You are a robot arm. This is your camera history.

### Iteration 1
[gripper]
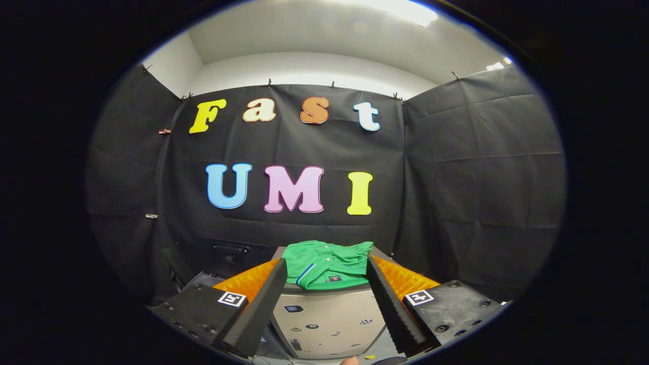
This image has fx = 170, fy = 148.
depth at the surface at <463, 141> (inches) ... 24.4
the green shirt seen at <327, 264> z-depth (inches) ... 15.6
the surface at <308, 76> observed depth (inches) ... 42.5

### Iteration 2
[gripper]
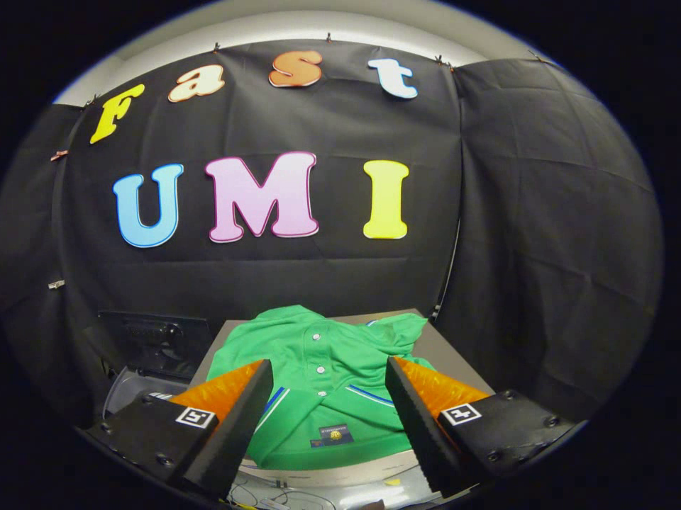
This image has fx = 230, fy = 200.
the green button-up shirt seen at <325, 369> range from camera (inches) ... 9.6
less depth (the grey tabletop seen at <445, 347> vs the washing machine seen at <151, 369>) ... grey tabletop
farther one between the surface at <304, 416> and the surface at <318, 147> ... surface at <318, 147>
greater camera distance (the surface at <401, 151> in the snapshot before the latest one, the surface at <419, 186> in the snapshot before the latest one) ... surface at <401, 151> in the snapshot before the latest one
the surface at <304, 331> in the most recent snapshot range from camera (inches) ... 11.9

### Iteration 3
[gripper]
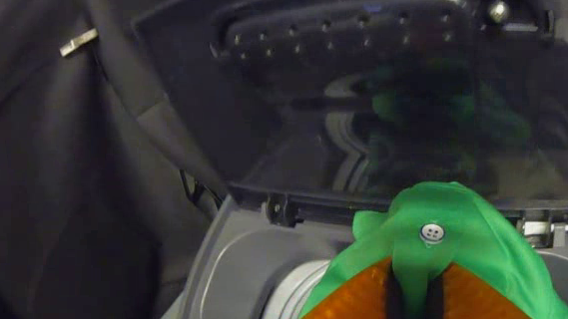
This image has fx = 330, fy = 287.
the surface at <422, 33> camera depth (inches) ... 4.9
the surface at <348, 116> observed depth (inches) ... 7.5
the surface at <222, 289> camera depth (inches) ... 12.2
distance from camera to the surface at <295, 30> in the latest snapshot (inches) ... 6.2
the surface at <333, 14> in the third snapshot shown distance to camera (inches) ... 5.5
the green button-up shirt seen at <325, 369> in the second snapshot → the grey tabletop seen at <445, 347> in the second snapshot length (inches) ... 7.6
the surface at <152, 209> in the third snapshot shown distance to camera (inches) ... 38.6
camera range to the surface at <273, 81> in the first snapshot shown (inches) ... 40.0
